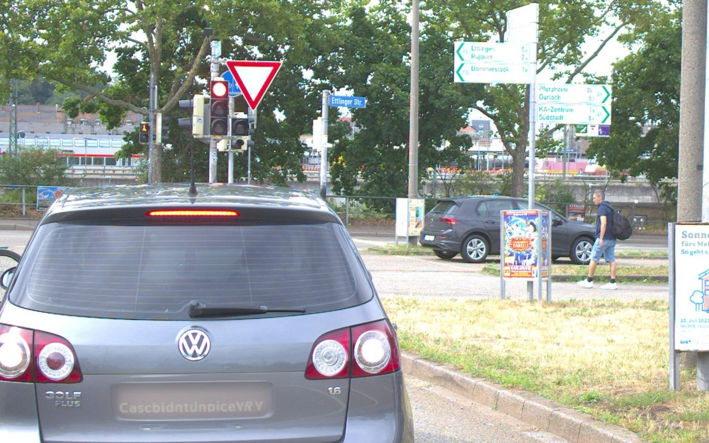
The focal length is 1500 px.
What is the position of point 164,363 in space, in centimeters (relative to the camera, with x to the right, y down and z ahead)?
(-68, 50, 538)

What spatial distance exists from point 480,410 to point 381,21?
124 feet

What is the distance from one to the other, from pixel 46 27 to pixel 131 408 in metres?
41.1

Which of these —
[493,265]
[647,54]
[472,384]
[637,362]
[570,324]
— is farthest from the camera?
[647,54]

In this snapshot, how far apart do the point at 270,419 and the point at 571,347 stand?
8393 mm

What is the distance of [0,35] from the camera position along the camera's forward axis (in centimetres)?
4324

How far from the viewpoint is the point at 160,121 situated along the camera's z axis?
49.1m

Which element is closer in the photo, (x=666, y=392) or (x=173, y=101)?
(x=666, y=392)

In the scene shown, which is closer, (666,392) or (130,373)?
(130,373)

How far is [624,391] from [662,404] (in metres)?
0.88

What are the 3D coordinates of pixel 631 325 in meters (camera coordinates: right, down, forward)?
(2.99, 1.12, 16.20)

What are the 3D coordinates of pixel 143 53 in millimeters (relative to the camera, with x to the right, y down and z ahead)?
(-6437, -5092, 46024)

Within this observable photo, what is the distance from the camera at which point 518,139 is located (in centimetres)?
4883

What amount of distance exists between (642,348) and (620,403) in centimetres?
399

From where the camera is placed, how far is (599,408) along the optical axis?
979 cm

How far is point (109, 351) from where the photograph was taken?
539 centimetres

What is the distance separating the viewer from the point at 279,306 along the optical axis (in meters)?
6.72

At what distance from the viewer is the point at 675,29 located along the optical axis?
1965 inches

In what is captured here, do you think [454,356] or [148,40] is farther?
[148,40]

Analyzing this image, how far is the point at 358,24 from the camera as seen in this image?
153ft

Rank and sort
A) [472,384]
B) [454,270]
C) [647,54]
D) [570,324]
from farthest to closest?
[647,54] > [454,270] > [570,324] > [472,384]

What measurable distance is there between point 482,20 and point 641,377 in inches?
1343

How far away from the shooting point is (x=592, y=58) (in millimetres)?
46158
